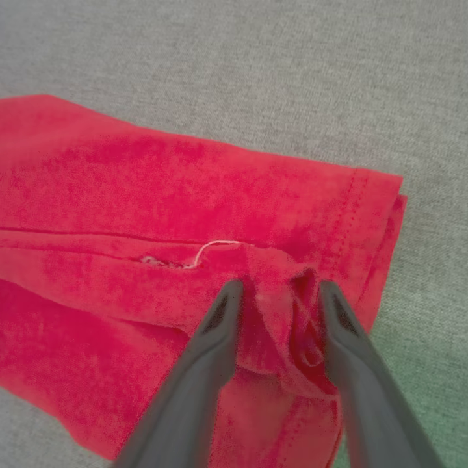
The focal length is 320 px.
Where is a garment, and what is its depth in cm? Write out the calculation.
Position in the image: (44, 208)
Opposite edges: (66, 428), (136, 126)
Apparent span = √((136 − 66)² + (428 − 126)²) = 310 px
Physical span ≈ 11.5 cm
Distance from the camera = focal length × physical span / apparent span = 320 × 11.5 / 310 = 11.9 cm
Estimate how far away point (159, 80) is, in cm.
16.1
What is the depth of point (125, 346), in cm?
11.5
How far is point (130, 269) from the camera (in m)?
0.113
